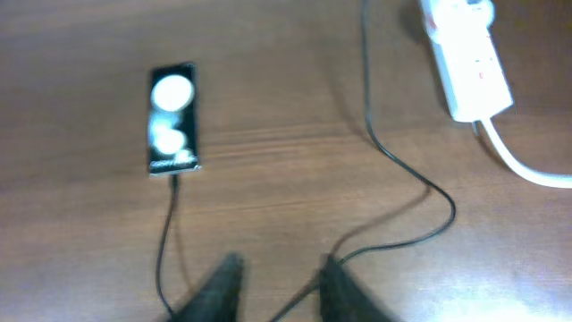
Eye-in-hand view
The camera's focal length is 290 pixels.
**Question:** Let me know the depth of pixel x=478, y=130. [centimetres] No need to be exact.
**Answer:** 37 centimetres

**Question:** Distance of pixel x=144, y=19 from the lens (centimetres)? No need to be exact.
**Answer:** 48 centimetres

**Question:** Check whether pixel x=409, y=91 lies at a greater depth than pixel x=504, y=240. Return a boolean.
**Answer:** True

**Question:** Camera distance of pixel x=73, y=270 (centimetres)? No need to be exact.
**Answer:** 36 centimetres

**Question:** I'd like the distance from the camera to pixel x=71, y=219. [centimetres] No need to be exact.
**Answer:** 38 centimetres

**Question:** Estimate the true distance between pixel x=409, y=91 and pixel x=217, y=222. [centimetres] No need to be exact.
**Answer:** 31 centimetres

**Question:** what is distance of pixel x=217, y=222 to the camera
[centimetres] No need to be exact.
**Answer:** 36 centimetres

